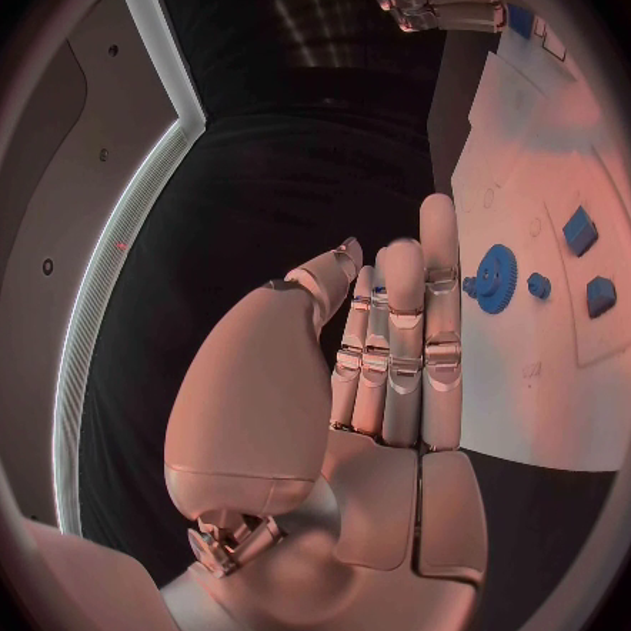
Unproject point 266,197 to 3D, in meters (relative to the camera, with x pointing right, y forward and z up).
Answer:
(-0.232, 0.837, 0.445)

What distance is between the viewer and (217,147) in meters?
1.036

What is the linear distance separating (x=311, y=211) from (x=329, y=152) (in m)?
0.367

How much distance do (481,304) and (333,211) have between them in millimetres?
705

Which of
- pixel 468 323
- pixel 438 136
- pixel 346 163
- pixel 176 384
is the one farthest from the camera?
pixel 346 163

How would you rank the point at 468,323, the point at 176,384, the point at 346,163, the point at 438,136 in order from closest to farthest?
the point at 468,323 < the point at 438,136 < the point at 176,384 < the point at 346,163

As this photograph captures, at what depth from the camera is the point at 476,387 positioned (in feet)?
0.548

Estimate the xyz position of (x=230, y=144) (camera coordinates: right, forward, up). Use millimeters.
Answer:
(-558, 1022, 902)

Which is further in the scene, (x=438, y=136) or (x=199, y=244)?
(x=199, y=244)

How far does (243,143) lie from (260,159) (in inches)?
9.57

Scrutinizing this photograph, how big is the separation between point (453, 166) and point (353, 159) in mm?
703

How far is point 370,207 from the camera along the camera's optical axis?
2.514 ft

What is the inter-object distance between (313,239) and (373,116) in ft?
3.047

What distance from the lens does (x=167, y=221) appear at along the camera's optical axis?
2.932ft

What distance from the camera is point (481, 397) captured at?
15.2cm

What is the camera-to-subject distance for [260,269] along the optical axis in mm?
735

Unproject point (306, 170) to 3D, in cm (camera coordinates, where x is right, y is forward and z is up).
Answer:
(-4.5, 86.3, 57.5)

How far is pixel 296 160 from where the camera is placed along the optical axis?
0.893m

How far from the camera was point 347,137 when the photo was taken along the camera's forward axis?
36.26 inches

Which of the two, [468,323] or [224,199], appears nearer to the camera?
[468,323]

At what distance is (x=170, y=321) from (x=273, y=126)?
3.665ft

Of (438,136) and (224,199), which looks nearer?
(438,136)

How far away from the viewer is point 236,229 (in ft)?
2.642
